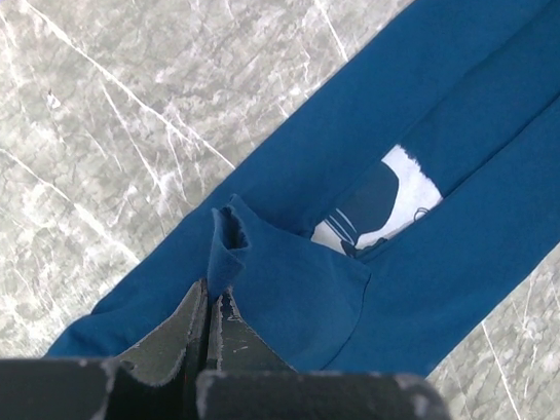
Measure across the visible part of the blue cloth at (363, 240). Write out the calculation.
Physical size: about 23.2 cm
Opposite edges: (267, 139), (459, 341)
Size in the image = sqrt((459 - 267)^2 + (341 - 139)^2) = 279 px
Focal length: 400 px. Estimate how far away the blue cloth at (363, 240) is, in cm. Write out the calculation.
Distance from the camera = focal length * physical size / size in the image = 400 * 23.2 / 279 = 33.3 cm
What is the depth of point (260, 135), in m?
0.33
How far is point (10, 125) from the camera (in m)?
0.31
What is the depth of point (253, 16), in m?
0.34
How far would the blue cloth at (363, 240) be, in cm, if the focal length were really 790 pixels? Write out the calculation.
Distance from the camera = focal length * physical size / size in the image = 790 * 23.2 / 279 = 65.7 cm
